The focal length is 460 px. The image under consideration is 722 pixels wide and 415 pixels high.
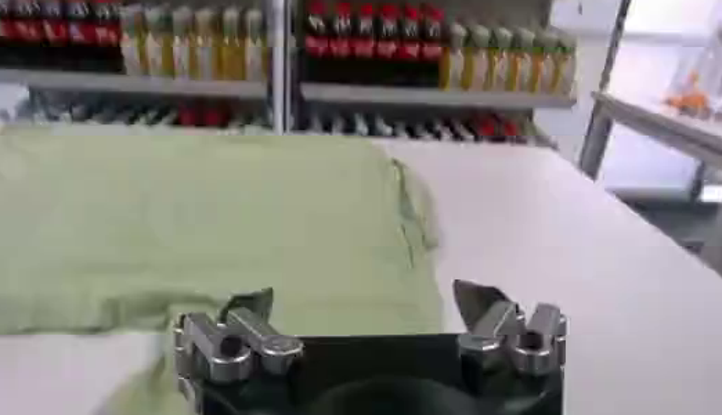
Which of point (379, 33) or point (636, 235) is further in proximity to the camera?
point (379, 33)

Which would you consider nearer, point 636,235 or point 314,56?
point 636,235

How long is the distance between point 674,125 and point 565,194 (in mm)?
653

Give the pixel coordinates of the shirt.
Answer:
[170, 227]

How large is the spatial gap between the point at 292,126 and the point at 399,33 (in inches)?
17.08

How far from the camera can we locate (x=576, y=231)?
50.8cm

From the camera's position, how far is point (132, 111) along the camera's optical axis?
5.140 feet

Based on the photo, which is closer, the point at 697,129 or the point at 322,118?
the point at 697,129

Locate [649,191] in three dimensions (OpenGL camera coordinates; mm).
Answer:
(1479, 82, -2349)

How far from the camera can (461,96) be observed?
1.442 m

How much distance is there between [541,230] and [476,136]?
1.090 m

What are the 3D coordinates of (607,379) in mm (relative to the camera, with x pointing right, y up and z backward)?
(168, -117, -312)

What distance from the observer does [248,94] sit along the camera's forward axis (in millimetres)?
1406

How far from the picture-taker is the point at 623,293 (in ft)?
1.332

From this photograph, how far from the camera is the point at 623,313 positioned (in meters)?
0.381

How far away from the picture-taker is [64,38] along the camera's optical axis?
131.7cm

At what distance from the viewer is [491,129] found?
5.062ft

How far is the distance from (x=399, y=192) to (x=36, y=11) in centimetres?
134.6
